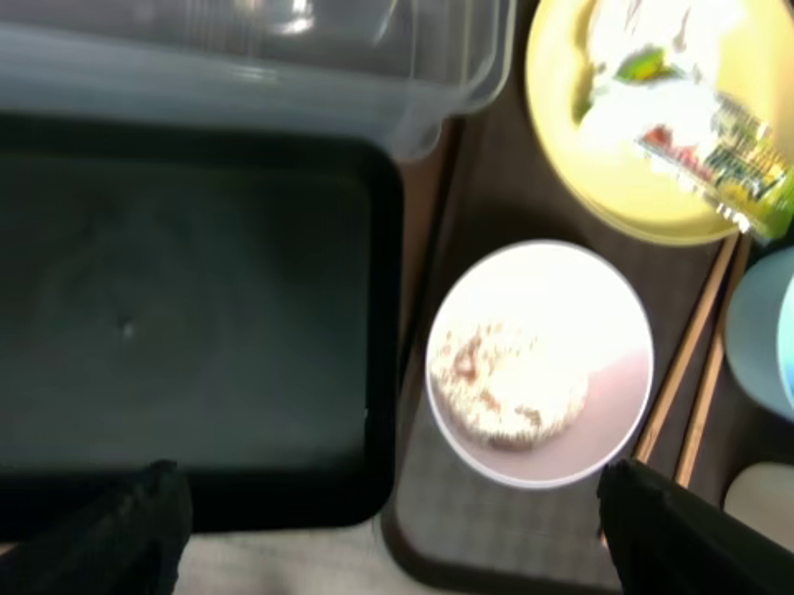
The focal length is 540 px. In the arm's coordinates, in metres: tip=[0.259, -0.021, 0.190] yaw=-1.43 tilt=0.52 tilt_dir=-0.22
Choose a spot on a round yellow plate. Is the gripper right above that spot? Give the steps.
Round yellow plate: pixel (629, 195)
Spot straight below the gripper: (317, 371)
Gap right in the image ≈ 0.184 m
Gap up in the image ≈ 0.105 m
Image right, in the arm's axes = (cos(yaw), sin(yaw)) = (cos(-1.43), sin(-1.43)) = (0.140, -0.990)
Image up, in the arm's axes = (-sin(yaw), cos(yaw)) = (0.990, 0.140)
Move = gap right × image right + gap up × image up = 0.184 × (0.140, -0.990) + 0.105 × (0.990, 0.140) = (0.130, -0.167) m
New position = tip + move = (0.259, -0.021) + (0.130, -0.167) = (0.389, -0.188) m
Distance to move = √(0.130² + (-0.167)²) = 0.212 m
Lined up (within 0.02 m)? 0.212 ≥ 0.02, so no
